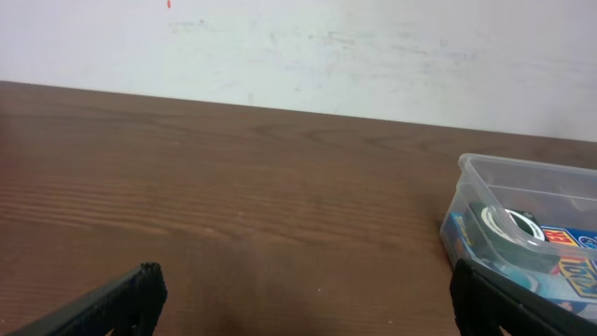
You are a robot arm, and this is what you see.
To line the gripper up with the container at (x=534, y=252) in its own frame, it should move 18.8 centimeters to the right and 9.5 centimeters down.
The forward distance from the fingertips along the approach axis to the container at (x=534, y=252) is 11.7 centimeters.
